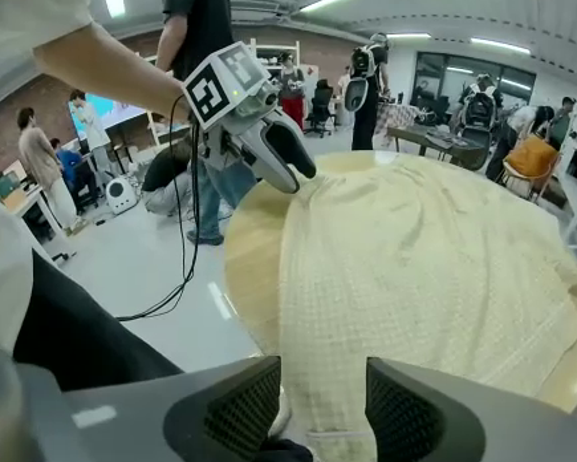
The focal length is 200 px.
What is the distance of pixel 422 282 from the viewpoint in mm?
156

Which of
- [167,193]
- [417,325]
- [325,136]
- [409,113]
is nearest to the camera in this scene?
[417,325]

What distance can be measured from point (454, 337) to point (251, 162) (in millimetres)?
286

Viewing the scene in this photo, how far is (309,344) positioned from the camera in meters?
0.130

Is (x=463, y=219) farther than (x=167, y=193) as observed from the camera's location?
No

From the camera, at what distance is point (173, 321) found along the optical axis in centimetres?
104.8

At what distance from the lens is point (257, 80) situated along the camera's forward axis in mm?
233

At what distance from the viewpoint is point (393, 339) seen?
121 mm

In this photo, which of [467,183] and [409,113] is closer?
[467,183]

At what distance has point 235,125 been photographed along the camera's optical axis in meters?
0.239

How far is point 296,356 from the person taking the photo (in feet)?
0.410

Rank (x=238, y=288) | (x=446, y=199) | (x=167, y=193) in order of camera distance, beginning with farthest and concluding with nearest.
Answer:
(x=167, y=193)
(x=446, y=199)
(x=238, y=288)

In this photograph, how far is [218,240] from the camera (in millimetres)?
1516

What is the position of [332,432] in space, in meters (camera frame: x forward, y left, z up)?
(0.083, -0.021, -0.120)

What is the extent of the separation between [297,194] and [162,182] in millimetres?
1721

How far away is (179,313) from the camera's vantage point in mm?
1085

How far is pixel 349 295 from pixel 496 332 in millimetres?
138

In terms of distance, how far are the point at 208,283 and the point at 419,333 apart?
50.56 inches

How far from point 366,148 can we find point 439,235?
3.005 m

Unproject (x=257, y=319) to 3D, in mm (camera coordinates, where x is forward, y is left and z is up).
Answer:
(154, 27, -71)

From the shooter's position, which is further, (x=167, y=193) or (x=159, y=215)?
(x=159, y=215)

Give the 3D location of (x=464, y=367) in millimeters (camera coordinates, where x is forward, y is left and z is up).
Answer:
(90, -127, -98)

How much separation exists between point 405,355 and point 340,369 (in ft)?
0.171
